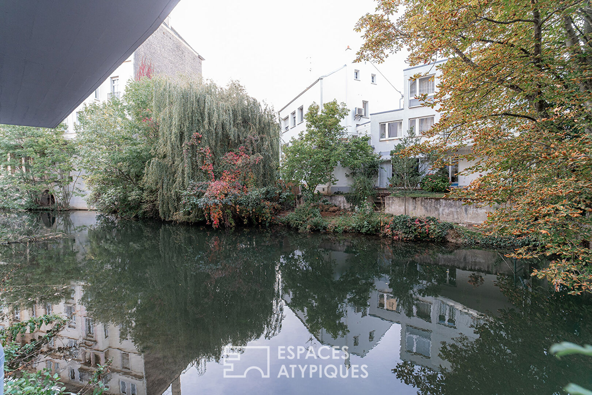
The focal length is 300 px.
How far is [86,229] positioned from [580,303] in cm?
1765

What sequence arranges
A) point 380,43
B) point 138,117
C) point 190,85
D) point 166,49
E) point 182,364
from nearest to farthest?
point 182,364, point 380,43, point 190,85, point 138,117, point 166,49

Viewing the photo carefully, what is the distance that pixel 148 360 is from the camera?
12.9 ft

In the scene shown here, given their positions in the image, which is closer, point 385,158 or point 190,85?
point 190,85

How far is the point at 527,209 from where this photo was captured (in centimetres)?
445

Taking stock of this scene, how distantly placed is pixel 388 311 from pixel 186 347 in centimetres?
353

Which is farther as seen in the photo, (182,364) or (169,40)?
(169,40)

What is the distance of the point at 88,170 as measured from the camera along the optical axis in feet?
56.2

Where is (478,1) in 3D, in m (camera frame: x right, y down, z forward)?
(2.60, -2.79, 4.25)

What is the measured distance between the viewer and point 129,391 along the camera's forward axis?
11.4ft

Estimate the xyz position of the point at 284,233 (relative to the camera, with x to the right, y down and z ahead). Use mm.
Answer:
(-512, 1602, 13297)

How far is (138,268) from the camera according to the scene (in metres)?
8.04

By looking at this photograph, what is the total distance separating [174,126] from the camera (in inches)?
531

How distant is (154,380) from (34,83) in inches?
143

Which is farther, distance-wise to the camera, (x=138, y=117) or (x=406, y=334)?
(x=138, y=117)

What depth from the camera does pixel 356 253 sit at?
31.6 ft

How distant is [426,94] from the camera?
4.71m

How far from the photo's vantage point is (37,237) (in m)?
7.93

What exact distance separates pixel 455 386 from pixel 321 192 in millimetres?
14710

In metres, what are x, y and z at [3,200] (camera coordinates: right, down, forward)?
(-9.15, 0.11, 9.34)

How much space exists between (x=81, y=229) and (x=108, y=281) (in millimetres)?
9681

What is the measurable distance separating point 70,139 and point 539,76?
2654cm

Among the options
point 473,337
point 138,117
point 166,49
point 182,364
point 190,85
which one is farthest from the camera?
point 166,49
